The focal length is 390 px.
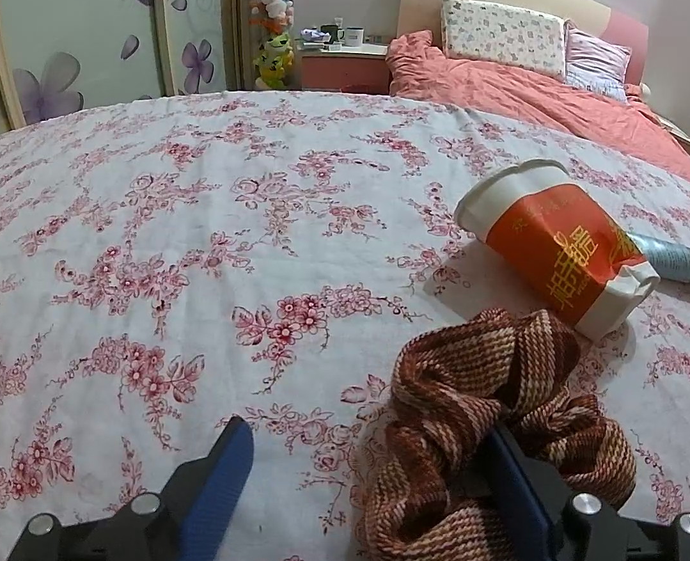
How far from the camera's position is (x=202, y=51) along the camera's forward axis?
151.6 cm

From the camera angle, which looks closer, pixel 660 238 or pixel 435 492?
pixel 435 492

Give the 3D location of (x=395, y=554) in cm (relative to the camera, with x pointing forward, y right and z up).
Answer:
(7.3, 1.1, -6.2)

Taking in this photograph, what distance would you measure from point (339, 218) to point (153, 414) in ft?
0.429

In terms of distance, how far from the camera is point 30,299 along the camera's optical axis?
16.0 cm

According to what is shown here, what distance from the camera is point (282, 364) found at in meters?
0.141

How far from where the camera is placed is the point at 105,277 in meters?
0.171

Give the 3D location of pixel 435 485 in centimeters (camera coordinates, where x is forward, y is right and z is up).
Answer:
(8.5, 2.2, -5.0)

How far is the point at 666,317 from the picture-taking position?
166 mm

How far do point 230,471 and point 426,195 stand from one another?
0.607ft

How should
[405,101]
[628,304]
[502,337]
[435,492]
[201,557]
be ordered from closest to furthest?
[201,557]
[435,492]
[502,337]
[628,304]
[405,101]

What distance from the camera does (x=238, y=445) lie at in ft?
0.324

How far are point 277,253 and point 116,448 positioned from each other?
0.364ft

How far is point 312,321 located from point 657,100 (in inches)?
114.58

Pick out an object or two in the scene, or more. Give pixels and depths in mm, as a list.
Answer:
- floral tablecloth (147, 298): 161 mm
- blue-grey tube (678, 263): 179 mm
- brown knitted scrunchie (473, 400): 99 mm

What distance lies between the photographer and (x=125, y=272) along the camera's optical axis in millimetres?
173

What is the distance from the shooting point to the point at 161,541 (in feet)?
0.193

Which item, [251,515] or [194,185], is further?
[194,185]
